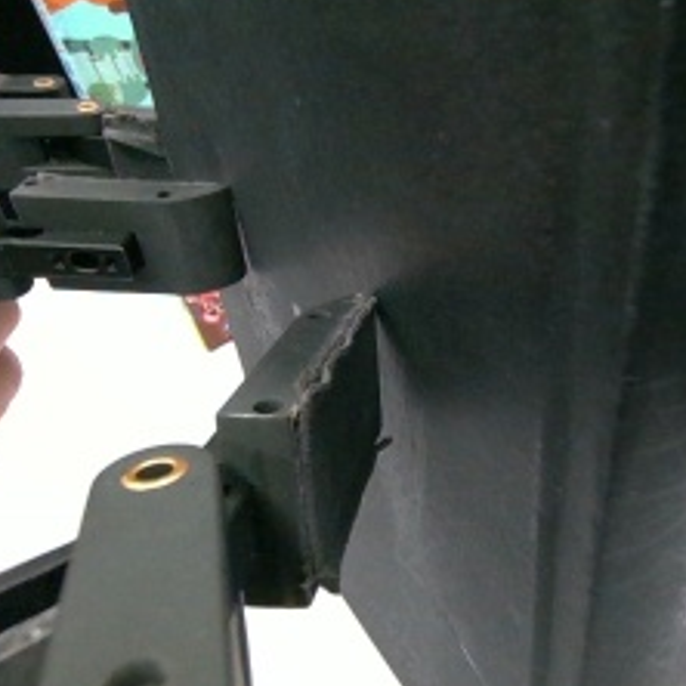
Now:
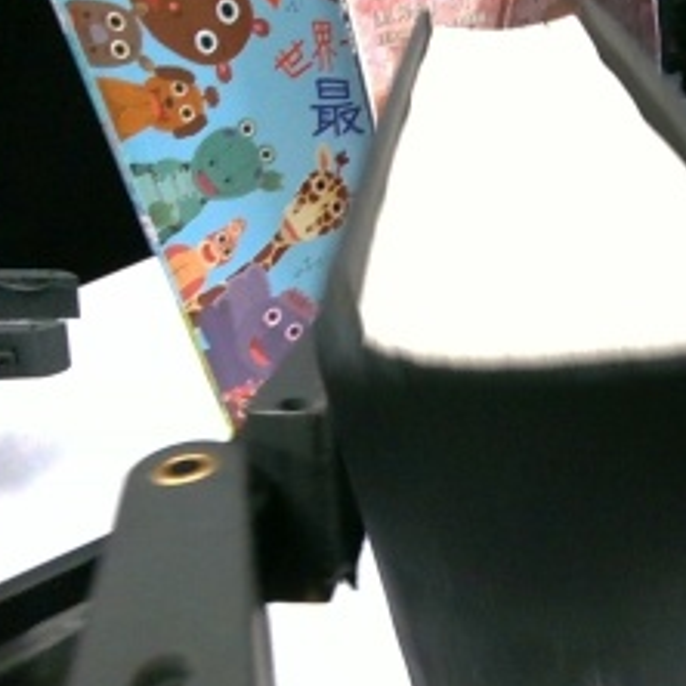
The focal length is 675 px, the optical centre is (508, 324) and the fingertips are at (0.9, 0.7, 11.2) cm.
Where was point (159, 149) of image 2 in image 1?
[94, 25]
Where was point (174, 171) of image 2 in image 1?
[113, 50]
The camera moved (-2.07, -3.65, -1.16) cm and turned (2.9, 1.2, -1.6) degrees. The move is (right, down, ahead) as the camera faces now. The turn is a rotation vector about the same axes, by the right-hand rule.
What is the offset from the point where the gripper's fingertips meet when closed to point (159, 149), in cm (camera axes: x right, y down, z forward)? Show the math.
Same point in image 1: (94, 25)
Lens distortion: small
Without the rotation = (94, 25) rotated by (-2.9, -1.2, 1.6) degrees = (91, 50)
Disparity in y = 50 − 149 = -99 px
Pixels from centre = 50 − 324 = -274 px
Depth = (focal length × move down − pixels from centre × move ahead) ÷ disparity = (675 × (-3.65) − (-274) × (-1.16)) ÷ (-99) = (-2463.75 − 317.84) ÷ (-99) = -2781.59 ÷ (-99) = 28.1 cm
Right of the camera ≈ -14.7 cm
Down from the camera ≈ -7.3 cm
Offset = (right, down, depth) − fingertips = (-14.7, -7.3, 28.1) − (0.9, 0.7, 11.2) = (-15.6, -8.0, 16.9) cm
Between the fingers? no
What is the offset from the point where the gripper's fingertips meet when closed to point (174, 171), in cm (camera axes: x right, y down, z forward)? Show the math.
Same point in image 1: (113, 50)
Lens distortion: small
Without the rotation = (113, 50) rotated by (-2.9, -1.2, 1.6) degrees = (109, 75)
Disparity in y = 75 − 171 = -96 px
Pixels from centre = 75 − 324 = -249 px
Depth = (focal length × move down − pixels from centre × move ahead) ÷ disparity = (675 × (-3.65) − (-249) × (-1.16)) ÷ (-96) = (-2463.75 − 288.84) ÷ (-96) = -2752.59 ÷ (-96) = 28.7 cm
Right of the camera = (x − centre x) × depth ÷ focal length = (174 − 508) × 28.7 ÷ 675 = -14.2 cm
Down from the camera = (y − centre y) × depth ÷ focal length = (171 − 324) × 28.7 ÷ 675 = -6.5 cm
Offset = (right, down, depth) − fingertips = (-14.2, -6.5, 28.7) − (0.9, 0.7, 11.2) = (-15.1, -7.2, 17.5) cm
Between the fingers? no
